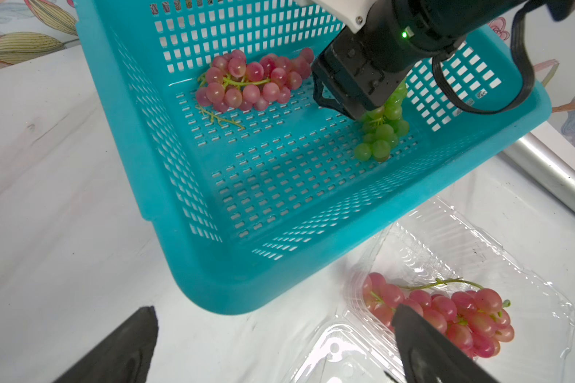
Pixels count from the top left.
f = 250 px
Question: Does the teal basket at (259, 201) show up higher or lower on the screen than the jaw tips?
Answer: In the frame, the teal basket at (259, 201) appears higher than the jaw tips.

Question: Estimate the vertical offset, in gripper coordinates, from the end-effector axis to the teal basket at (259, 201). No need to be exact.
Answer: The up/down offset of the teal basket at (259, 201) from the tool axis, in the end effector's frame, is 4 cm down.

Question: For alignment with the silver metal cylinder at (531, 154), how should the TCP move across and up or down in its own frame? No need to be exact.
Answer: Move the gripper 32 cm right and 2 cm down.

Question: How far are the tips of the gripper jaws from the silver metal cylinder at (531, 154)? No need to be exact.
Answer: 39 cm, roughly.

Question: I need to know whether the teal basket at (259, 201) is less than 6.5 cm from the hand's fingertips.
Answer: nope

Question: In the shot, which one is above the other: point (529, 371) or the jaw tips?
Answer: In the shot, the jaw tips are above point (529, 371).

